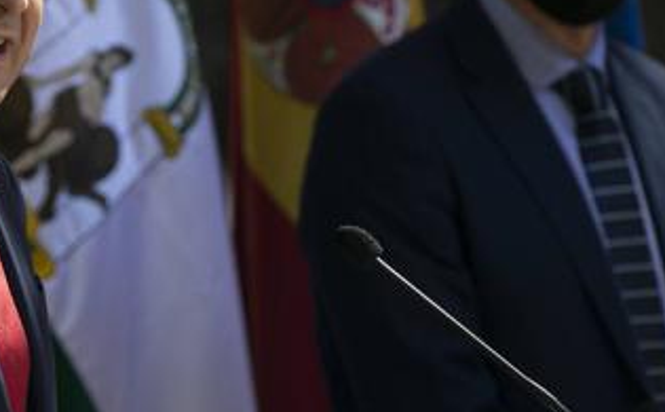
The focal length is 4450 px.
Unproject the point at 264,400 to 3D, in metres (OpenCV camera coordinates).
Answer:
(-0.14, 0.39, 8.98)

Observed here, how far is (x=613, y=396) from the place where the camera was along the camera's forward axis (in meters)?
6.85

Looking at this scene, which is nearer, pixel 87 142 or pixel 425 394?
pixel 425 394

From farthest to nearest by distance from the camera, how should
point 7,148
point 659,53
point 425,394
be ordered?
point 659,53
point 7,148
point 425,394

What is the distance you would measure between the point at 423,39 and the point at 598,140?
0.33 metres

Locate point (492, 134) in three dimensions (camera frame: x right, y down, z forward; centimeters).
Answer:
(25, -11, 694)

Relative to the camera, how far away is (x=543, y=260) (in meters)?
6.80

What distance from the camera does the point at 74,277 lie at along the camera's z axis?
26.7ft

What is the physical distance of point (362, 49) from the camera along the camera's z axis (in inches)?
355

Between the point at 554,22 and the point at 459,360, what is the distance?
88 cm

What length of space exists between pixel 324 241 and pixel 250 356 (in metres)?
2.20

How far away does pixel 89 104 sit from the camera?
8.18 m

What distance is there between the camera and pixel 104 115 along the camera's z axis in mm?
8225

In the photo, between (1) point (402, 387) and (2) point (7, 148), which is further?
(2) point (7, 148)

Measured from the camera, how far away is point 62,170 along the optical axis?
8.12 meters

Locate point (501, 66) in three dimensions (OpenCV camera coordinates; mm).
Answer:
(269, -222, 7096)

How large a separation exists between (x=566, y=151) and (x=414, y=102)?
32 centimetres

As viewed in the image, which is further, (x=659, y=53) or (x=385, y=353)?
(x=659, y=53)

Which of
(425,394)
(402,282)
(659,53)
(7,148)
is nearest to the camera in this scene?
(402,282)

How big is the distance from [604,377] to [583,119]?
53cm

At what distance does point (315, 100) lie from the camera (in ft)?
29.3

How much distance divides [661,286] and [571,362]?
0.36 m

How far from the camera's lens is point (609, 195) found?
7.07 meters
